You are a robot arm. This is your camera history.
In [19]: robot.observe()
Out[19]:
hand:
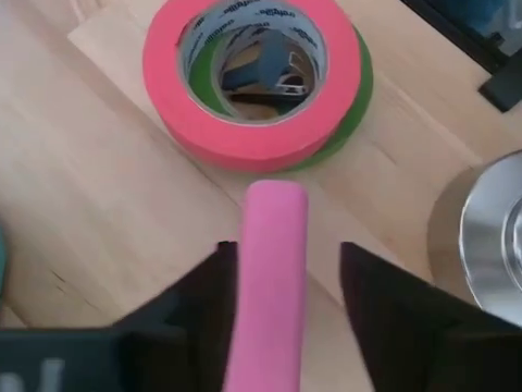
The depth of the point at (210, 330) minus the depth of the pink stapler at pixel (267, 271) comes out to -6.7 centimeters.
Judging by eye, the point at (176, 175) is 22.7 centimeters from the camera.
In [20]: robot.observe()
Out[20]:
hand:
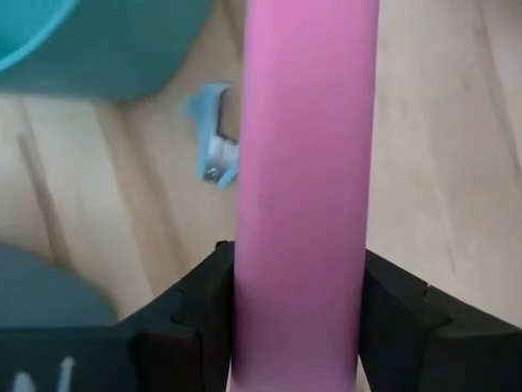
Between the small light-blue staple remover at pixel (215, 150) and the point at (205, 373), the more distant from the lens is the small light-blue staple remover at pixel (215, 150).
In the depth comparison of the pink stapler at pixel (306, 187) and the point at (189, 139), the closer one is the pink stapler at pixel (306, 187).
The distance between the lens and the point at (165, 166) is 21.4 centimeters.
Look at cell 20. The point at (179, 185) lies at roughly 21.4 centimeters from the camera.
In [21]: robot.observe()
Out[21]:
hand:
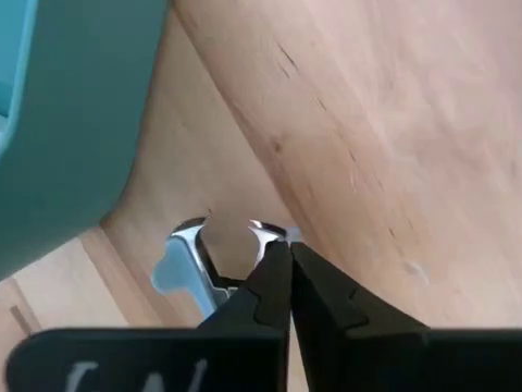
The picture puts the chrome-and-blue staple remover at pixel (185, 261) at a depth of 14.4 centimeters.
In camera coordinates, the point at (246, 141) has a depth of 14.8 centimeters.
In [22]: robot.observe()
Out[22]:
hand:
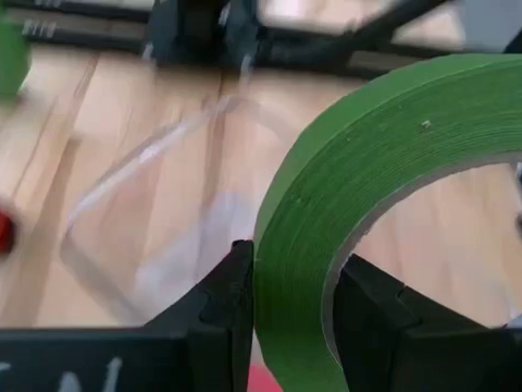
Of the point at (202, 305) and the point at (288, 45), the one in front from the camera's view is the point at (202, 305).
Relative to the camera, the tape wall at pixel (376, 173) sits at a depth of 7.7 centimeters.
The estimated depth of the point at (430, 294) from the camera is 30.8 centimeters.
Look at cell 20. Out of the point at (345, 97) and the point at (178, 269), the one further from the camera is the point at (178, 269).
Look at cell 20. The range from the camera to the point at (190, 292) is 7.2 centimeters.
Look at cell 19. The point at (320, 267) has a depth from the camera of 21.8 centimeters.
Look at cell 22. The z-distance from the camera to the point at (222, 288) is 7.4 centimeters.
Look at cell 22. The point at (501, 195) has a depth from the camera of 37.3 centimeters.
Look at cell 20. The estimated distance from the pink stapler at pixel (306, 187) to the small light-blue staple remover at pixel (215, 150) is 13.1 centimeters.
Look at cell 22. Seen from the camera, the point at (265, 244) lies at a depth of 8.3 centimeters.
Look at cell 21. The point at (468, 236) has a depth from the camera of 13.7 centimeters.
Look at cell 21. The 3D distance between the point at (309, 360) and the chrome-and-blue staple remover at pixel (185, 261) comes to 7.5 centimeters.
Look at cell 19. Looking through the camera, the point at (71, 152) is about 22.7 centimeters away.
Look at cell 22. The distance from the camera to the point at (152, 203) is 31.9 centimeters.
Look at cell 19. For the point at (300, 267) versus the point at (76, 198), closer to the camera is the point at (300, 267).
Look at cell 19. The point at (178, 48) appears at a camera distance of 19.3 centimeters.
